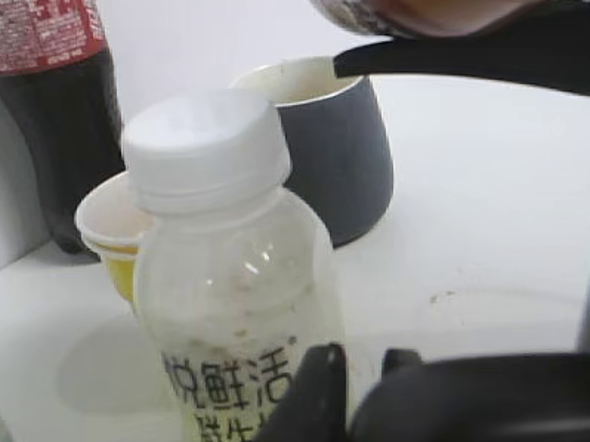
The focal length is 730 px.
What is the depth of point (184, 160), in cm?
17.1
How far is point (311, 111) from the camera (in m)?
0.368
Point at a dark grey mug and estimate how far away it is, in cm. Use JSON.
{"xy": [333, 148], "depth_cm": 37.8}
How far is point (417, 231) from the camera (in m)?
0.402
